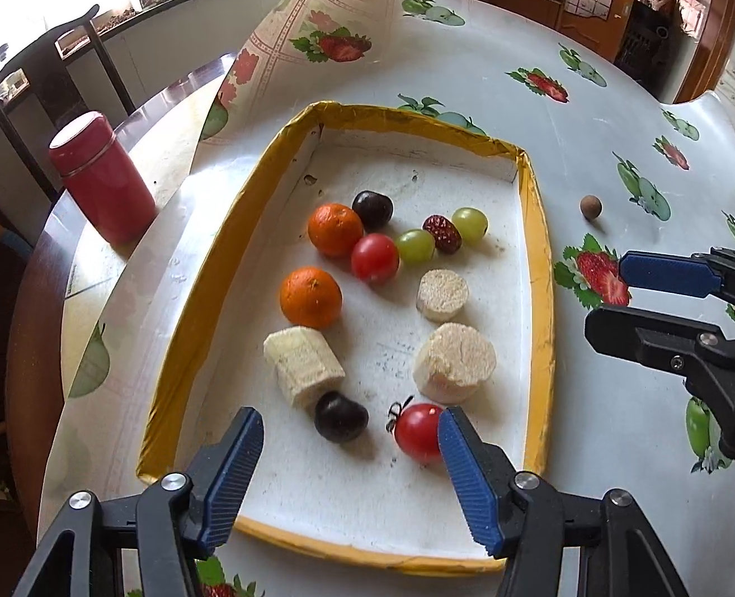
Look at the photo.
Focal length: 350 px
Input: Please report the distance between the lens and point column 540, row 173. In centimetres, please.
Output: 28.3 cm.
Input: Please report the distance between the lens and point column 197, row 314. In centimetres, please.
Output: 16.9 cm.
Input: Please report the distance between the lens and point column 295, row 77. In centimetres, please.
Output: 31.7 cm.
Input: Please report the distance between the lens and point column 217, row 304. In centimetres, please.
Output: 18.7 cm.
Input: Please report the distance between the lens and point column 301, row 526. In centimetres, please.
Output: 14.8 cm.
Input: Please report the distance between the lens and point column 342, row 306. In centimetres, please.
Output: 20.0 cm.
